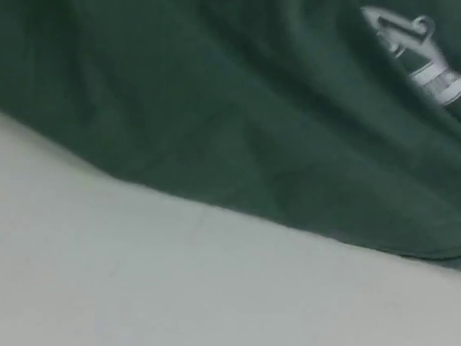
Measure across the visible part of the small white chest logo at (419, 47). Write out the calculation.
Actual size ≈ 4.6 cm
Edges: (389, 11), (460, 95)
Apparent size = √((460 - 389)² + (95 - 11)²) = 110 px
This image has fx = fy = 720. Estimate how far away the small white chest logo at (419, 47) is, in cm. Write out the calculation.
Depth = focal length × actual size / apparent size = 720 × 4.6 / 110 = 30.1 cm
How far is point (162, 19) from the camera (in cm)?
32.0
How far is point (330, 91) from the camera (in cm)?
30.5
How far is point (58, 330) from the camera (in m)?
0.330
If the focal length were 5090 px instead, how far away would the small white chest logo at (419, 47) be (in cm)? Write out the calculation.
Depth = focal length × actual size / apparent size = 5090 × 4.6 / 110 = 212.9 cm
